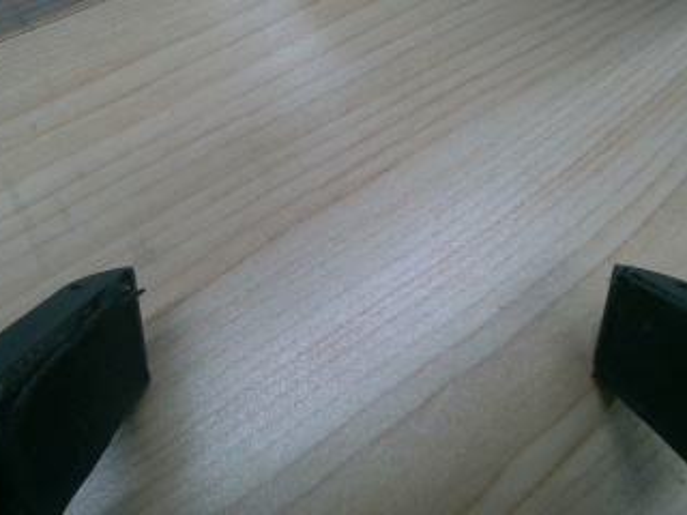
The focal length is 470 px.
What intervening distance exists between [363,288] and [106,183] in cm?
7.0

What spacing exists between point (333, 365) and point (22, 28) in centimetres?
14.1

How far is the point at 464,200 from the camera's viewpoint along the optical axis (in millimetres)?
115

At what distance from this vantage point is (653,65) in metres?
0.138

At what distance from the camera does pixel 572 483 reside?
0.288ft

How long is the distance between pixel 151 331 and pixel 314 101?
7.4 cm

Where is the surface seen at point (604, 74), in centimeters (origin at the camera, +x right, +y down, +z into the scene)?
(7.4, -5.3, 13.6)

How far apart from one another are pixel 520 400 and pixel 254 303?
5.8cm

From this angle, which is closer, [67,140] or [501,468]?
[501,468]

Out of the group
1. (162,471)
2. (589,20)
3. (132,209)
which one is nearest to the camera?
(162,471)

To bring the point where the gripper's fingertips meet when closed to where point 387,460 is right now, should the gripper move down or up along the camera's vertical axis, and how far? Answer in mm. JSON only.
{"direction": "down", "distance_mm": 31}

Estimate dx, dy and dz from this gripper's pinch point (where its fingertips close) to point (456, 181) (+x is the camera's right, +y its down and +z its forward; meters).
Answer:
(0.024, -0.027, 0.004)

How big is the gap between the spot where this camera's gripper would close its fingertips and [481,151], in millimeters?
48

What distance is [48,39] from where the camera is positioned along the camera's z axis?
13.7 centimetres

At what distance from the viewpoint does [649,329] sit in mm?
77

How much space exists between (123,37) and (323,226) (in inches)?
3.55

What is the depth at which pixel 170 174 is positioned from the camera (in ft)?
0.381

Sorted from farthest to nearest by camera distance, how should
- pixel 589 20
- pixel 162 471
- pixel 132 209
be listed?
pixel 589 20 → pixel 132 209 → pixel 162 471

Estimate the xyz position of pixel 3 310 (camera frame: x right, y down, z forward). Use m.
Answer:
(-0.075, 0.012, 0.099)

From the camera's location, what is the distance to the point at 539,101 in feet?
0.429

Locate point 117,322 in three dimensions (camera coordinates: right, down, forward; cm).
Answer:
(-3.7, 1.1, 7.4)

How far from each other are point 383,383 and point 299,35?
0.105m

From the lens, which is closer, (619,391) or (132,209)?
(619,391)

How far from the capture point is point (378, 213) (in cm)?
11.3

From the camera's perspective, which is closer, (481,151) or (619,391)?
(619,391)

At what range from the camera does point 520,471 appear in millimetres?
88

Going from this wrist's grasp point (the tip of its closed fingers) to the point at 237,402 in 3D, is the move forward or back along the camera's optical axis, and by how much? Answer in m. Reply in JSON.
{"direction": "back", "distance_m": 0.022}
